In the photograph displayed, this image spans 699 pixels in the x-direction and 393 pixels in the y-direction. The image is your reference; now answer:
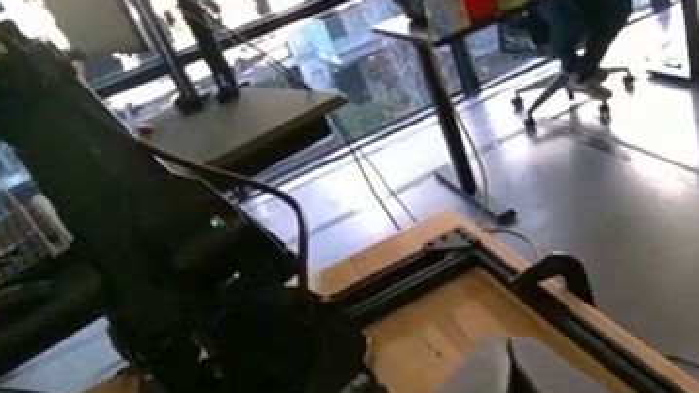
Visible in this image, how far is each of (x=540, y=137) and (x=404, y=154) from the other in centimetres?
75.9

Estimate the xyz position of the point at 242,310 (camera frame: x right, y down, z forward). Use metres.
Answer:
(-0.068, 0.075, 0.422)

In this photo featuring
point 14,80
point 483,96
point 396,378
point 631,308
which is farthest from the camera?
point 483,96

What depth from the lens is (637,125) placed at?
285.7 cm

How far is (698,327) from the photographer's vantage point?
5.292ft

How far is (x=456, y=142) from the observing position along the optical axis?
2.78 m

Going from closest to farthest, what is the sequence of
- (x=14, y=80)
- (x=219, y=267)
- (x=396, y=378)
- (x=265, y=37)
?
(x=219, y=267) < (x=14, y=80) < (x=396, y=378) < (x=265, y=37)

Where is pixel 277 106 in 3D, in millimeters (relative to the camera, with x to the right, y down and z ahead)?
(-132, -173, 1287)

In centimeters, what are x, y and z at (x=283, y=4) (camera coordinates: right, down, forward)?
(-33.1, -101.7, 356.7)

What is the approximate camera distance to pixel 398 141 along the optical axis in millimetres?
3717

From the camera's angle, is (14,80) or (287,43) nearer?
(14,80)

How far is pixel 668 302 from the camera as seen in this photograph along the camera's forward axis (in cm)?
174.7

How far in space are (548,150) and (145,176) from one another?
275.3 centimetres

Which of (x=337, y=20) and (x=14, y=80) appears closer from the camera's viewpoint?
(x=14, y=80)

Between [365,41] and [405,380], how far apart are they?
3.22 m

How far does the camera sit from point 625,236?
2.13m

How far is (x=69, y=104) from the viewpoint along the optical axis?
498mm

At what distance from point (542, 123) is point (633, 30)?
1.14m

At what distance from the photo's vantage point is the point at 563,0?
2.87 meters

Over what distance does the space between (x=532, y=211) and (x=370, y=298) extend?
190.4 centimetres

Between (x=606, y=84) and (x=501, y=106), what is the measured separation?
621 mm

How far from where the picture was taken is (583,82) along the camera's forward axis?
10.221ft

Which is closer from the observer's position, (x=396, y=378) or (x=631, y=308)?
(x=396, y=378)
